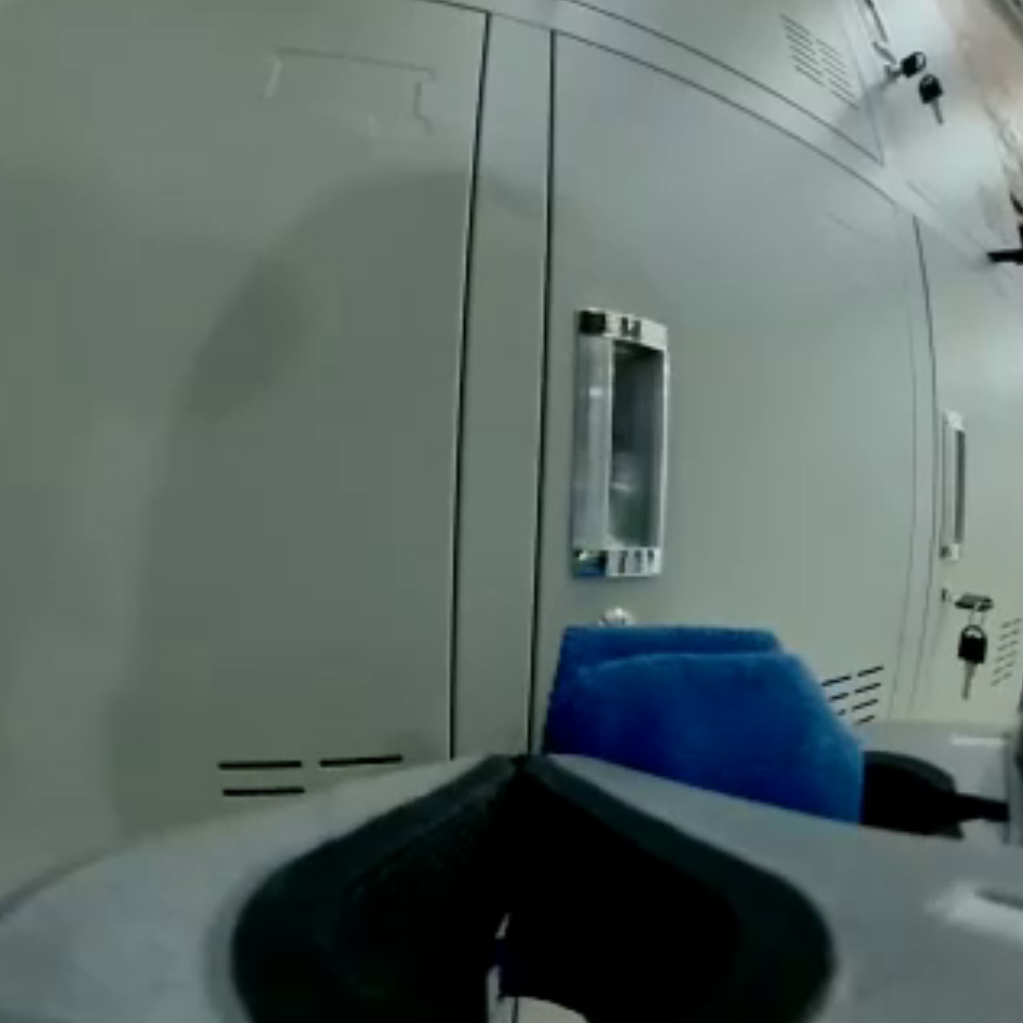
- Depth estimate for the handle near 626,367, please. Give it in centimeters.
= 18.9
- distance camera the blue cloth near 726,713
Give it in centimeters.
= 10.5
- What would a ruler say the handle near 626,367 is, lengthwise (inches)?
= 4.1
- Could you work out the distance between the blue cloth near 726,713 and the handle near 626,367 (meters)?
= 0.138
